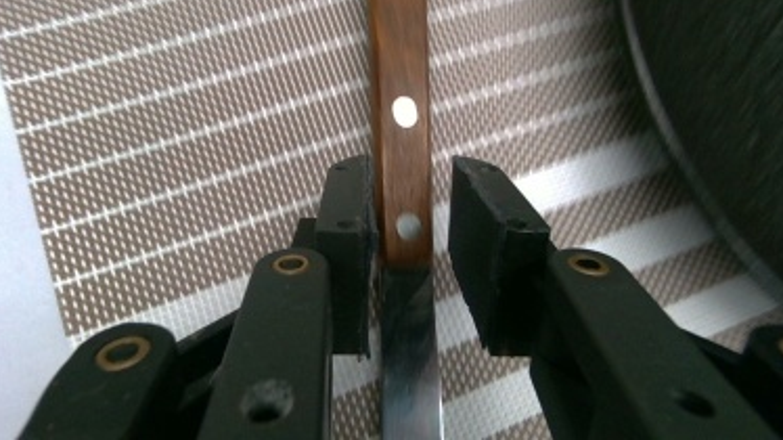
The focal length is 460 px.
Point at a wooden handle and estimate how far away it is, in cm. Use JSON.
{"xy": [392, 151], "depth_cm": 9.6}
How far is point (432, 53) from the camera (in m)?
0.13
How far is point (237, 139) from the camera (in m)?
0.12
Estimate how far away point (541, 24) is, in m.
0.13
